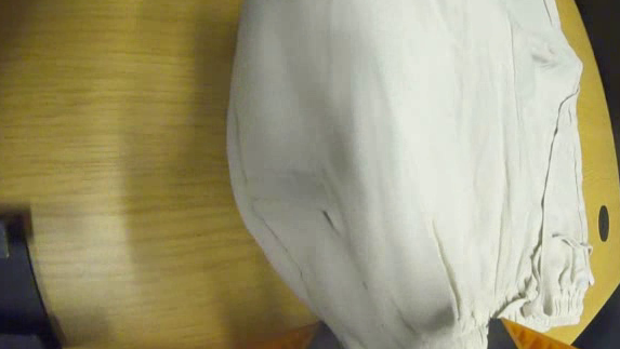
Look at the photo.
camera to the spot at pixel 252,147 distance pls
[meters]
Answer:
The depth is 0.130 m.
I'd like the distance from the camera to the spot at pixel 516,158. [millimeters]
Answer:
209 mm.
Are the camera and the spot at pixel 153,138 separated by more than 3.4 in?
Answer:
yep
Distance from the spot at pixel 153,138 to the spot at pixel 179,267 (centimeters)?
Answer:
About 5.2 cm.
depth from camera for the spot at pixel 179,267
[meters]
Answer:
Roughly 0.117 m.
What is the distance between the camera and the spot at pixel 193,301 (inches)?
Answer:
I'd estimate 4.6 in.
